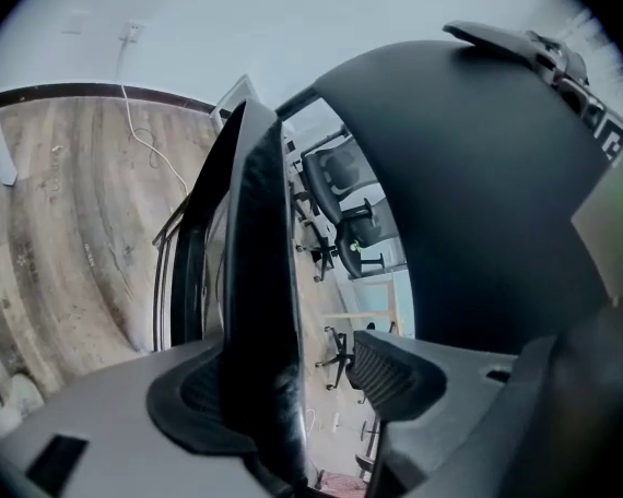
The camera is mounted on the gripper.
I'd like to know which is nearer the camera: the spot at pixel (330, 289) or the spot at pixel (391, 224).
=> It's the spot at pixel (391, 224).
How far apart, point to point, are the spot at pixel (298, 242) and the spot at pixel (342, 166) in metres? Round it.
=> Close to 0.8 metres.
From the camera's point of view, which is nearer: the spot at pixel (298, 242) or the spot at pixel (167, 212)?
=> The spot at pixel (167, 212) is nearer.
the depth at the spot at pixel (338, 372) in metres? Round it.
=> It's roughly 1.5 metres from the lens.
How far does the spot at pixel (359, 168) lie from the point of view of this shot in metres? Round it.
=> Roughly 1.4 metres.
how far away is the spot at pixel (342, 166) from the camera in this shot
(in metres) Round it.
=> 1.4 metres from the camera.
